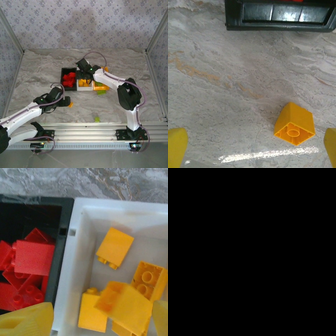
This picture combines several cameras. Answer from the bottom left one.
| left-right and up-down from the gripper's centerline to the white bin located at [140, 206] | Right 0.034 m / up 0.058 m. |
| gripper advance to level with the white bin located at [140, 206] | 0.061 m. |
